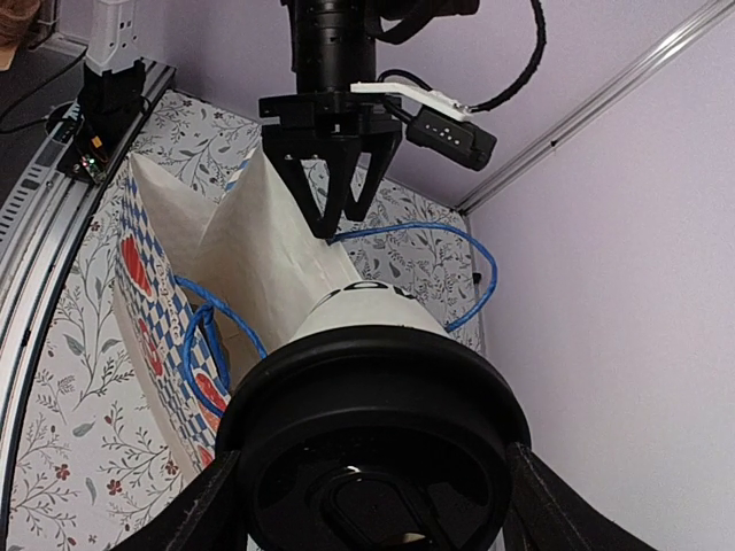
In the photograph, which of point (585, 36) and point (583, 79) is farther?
point (583, 79)

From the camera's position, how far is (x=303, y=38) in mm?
225

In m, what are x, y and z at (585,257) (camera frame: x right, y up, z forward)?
(0.380, 0.027, 0.619)

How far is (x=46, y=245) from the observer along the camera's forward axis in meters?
0.386

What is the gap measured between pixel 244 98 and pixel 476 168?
62.5 centimetres

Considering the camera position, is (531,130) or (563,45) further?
(531,130)

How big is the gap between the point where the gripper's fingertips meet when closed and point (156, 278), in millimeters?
202

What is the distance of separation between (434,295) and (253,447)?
67.2 cm

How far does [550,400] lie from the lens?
59.3cm

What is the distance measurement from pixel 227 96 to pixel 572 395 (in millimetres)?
829

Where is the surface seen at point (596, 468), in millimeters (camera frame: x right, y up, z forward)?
(344, -297, 473)

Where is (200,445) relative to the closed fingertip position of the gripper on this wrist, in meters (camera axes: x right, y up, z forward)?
(-0.126, -0.076, 0.159)

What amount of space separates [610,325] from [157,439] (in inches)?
25.88

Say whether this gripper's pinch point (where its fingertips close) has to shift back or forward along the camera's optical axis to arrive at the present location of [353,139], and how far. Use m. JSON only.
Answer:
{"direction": "forward", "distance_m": 0.135}

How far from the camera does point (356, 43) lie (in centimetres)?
22.6

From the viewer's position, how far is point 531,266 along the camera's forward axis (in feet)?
2.377

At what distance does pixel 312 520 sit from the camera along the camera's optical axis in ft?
0.255

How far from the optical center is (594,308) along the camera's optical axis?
57.6cm

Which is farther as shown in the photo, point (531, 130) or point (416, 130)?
point (531, 130)

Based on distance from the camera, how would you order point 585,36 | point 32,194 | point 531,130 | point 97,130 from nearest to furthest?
1. point 32,194
2. point 97,130
3. point 585,36
4. point 531,130

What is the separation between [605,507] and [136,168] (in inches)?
27.03

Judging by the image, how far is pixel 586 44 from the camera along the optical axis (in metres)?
0.559

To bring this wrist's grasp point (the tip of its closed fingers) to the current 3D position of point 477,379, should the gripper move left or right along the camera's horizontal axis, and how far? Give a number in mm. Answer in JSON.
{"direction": "right", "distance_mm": 24}

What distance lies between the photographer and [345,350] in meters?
0.084

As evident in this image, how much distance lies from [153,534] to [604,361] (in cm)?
63.5

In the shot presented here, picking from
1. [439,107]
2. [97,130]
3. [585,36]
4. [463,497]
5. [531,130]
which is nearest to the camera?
[463,497]

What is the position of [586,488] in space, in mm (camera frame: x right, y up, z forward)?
(332, -330, 473)
